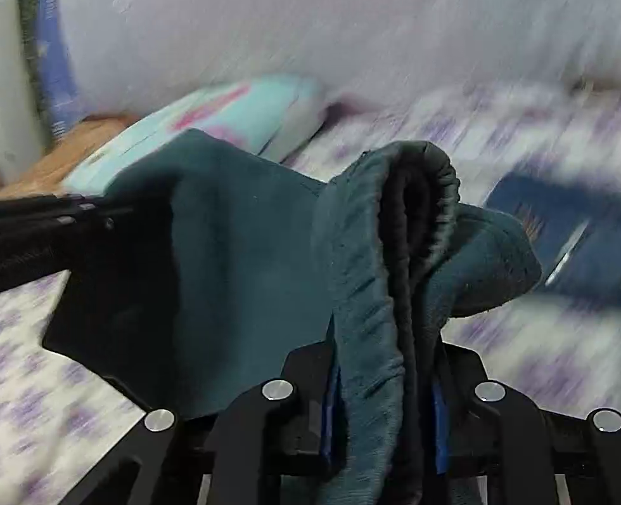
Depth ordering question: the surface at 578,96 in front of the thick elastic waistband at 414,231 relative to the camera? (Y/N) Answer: N
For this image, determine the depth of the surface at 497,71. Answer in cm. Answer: about 51.9 cm
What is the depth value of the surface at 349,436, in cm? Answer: about 7.9 cm
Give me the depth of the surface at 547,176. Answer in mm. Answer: about 407 mm
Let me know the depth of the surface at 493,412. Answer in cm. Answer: about 6.6 cm
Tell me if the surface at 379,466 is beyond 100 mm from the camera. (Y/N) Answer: N
